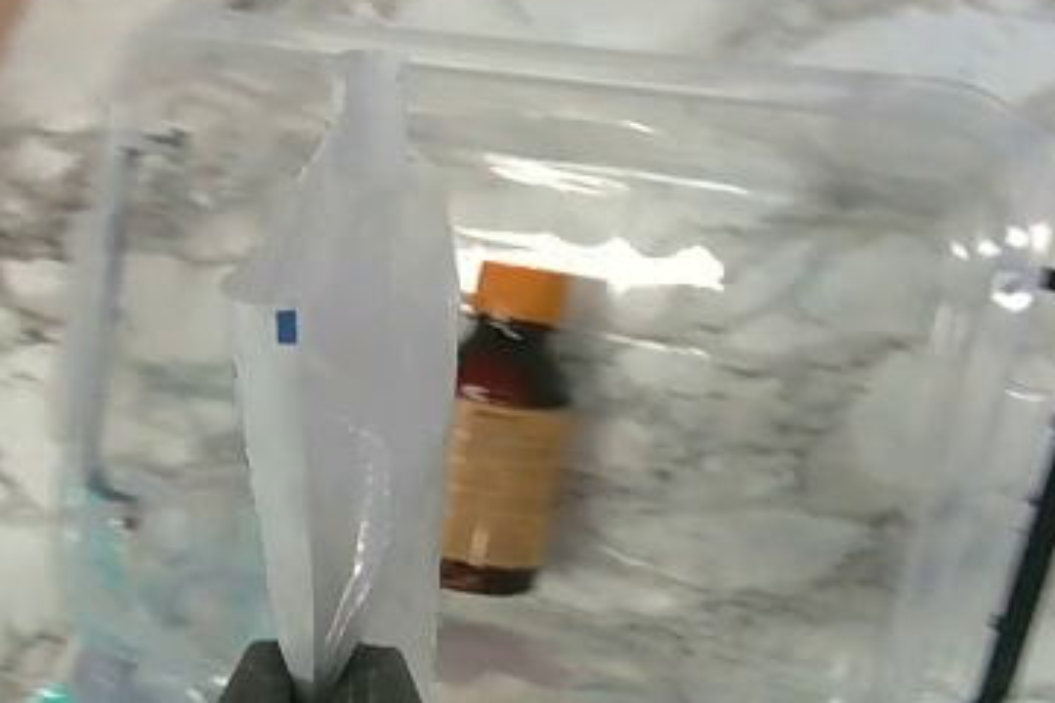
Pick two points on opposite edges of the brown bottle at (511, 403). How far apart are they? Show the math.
True span ≈ 9.6 cm
Opposite edges: (494, 591), (525, 268)
Span in the image = √((525 - 494)² + (591 - 268)²) = 324 px
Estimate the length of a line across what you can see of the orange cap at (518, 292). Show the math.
True span ≈ 2.5 cm
Opposite edges: (479, 284), (563, 301)
Span in the image = √((563 - 479)² + (301 - 284)²) = 86 px
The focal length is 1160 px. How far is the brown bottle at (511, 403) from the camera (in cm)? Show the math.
Depth = focal length · true span / span in the image = 1160 · 9.6 / 324 = 34.4 cm
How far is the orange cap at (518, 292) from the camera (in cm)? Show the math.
Depth = focal length · true span / span in the image = 1160 · 2.5 / 86 = 33.7 cm
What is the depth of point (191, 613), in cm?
44.6
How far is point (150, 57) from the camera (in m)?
0.420
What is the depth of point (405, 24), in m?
0.377
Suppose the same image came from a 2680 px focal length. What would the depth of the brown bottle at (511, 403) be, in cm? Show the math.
Depth = focal length · true span / span in the image = 2680 · 9.6 / 324 = 79.4 cm
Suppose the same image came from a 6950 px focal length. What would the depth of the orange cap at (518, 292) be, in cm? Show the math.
Depth = focal length · true span / span in the image = 6950 · 2.5 / 86 = 202.0 cm
